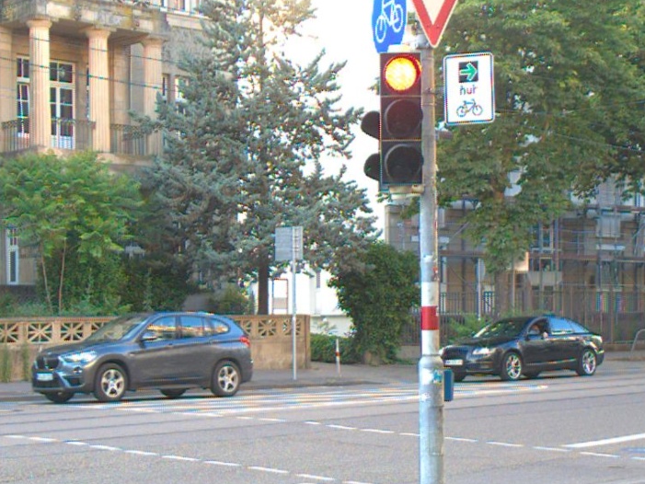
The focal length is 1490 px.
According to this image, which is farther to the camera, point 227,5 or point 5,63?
point 227,5

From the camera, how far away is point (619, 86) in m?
41.5

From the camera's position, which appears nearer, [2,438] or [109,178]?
[2,438]

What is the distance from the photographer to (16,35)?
135 feet

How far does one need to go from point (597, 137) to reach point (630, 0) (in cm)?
438

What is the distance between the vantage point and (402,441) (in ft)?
59.1

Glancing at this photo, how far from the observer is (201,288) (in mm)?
40800

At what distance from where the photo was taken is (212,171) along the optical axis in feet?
129

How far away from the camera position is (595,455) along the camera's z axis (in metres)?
16.9

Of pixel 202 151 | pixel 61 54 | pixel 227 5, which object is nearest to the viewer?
pixel 202 151

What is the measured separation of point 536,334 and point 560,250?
2742 cm

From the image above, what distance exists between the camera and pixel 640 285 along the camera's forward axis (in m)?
64.4

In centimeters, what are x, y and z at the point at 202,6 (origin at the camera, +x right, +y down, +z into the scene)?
(-322, -600, 4007)

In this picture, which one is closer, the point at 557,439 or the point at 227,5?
the point at 557,439

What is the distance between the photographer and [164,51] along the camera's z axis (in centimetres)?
4257

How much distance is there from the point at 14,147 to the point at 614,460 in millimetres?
27531

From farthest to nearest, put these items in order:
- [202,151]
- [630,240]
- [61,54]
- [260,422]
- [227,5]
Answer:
[630,240], [227,5], [61,54], [202,151], [260,422]

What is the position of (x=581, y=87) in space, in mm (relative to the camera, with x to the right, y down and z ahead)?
(6942, -3944, 40541)

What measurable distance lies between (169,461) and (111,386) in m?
10.7

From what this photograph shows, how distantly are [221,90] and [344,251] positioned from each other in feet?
17.5

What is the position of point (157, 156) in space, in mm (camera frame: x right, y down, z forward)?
(-4699, -2313, 42235)

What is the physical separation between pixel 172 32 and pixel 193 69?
6.33m

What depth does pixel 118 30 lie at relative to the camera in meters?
41.2
